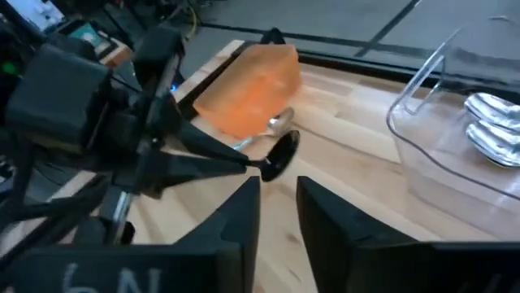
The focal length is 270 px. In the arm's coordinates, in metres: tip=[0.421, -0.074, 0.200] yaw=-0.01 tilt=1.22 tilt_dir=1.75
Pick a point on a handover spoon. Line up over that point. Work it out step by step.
Handover spoon: at (490, 108)
Spot straight below the gripper: below the picture
Offset right in the picture ≈ 0.177 m
Offset up in the picture ≈ 0.166 m
Picture right, in the arm's axes = (cos(yaw), sin(yaw)) = (cos(-0.01), sin(-0.01)) = (1.000, -0.010)
Picture up, in the arm's axes = (-sin(yaw), cos(yaw)) = (0.010, 1.000)
Move = offset right × picture right + offset up × picture up = 0.177 × (1.000, -0.010) + 0.166 × (0.010, 1.000) = (0.179, 0.164) m
Target = tip + move = (0.421, -0.074) + (0.179, 0.164) = (0.600, 0.090) m
Length of the move = √(0.179² + 0.164²) = 0.243 m
Lined up already (within 0.02 m)? 0.243 ≥ 0.02, so no
